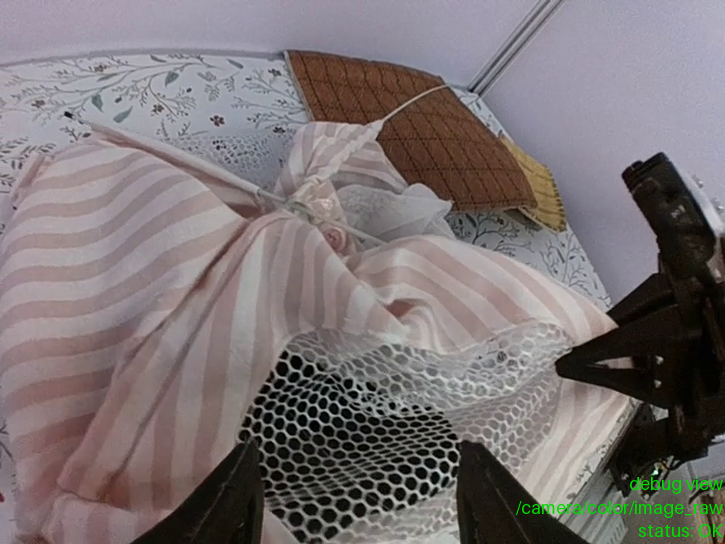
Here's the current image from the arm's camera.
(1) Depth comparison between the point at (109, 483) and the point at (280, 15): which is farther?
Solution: the point at (280, 15)
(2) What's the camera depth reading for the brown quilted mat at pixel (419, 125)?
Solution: approx. 51.9 cm
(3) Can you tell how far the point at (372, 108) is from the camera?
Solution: approx. 51.0 cm
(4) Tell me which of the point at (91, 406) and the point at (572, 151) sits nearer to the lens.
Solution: the point at (91, 406)
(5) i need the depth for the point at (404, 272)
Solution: approx. 18.8 cm
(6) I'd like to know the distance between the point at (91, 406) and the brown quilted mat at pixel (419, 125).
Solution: approx. 50.4 cm
